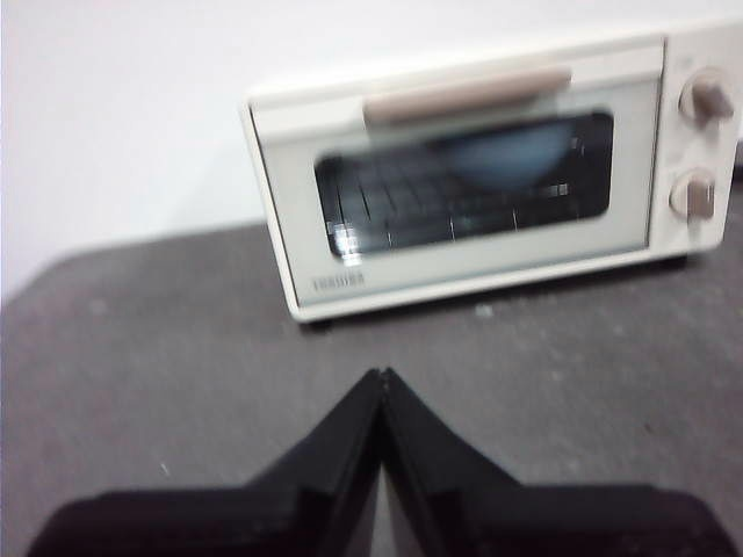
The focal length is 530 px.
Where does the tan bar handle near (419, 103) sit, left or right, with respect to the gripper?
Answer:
right
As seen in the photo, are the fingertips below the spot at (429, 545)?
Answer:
no
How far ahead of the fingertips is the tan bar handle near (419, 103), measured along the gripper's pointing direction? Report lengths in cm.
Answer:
25.1
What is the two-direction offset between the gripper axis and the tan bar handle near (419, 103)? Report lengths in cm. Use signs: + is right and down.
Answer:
2.4, -5.8
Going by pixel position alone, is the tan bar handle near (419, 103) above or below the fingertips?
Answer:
above
